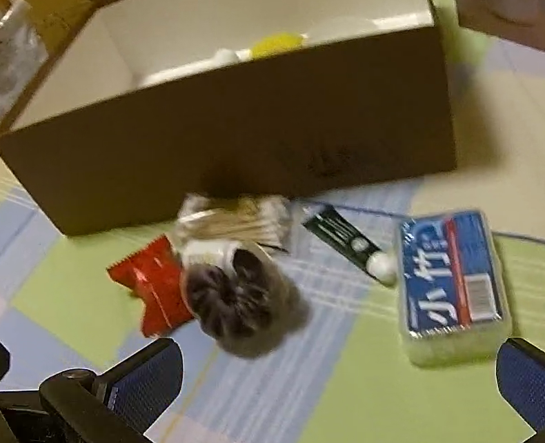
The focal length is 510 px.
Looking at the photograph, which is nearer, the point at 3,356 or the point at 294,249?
the point at 3,356

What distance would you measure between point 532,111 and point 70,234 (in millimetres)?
406

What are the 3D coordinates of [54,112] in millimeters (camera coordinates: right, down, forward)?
(-207, -101, 449)

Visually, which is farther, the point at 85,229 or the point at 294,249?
the point at 85,229

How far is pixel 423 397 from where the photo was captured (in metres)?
0.251

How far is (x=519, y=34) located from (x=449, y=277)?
282mm

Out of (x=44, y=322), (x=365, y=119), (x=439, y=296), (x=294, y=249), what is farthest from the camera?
(x=44, y=322)

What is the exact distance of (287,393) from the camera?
0.280 metres

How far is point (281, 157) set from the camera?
35.2 centimetres

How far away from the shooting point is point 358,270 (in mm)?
320

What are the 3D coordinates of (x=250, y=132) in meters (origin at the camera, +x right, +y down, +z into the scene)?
(-0.015, -0.058, 0.337)

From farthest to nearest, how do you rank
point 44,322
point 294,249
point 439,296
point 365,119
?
point 44,322 → point 294,249 → point 365,119 → point 439,296

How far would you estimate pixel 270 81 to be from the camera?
0.306 m

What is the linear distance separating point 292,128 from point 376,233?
8.8 centimetres

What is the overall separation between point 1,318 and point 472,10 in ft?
1.694

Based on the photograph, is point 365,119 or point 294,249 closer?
point 365,119

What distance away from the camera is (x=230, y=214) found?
1.177 ft

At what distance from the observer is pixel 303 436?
259 mm

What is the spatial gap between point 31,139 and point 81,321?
0.142 m

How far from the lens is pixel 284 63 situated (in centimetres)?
29.5

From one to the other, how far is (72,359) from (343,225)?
21.8cm

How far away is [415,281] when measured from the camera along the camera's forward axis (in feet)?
0.872

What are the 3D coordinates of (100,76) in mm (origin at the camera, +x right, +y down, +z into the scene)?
(-191, -156, 529)
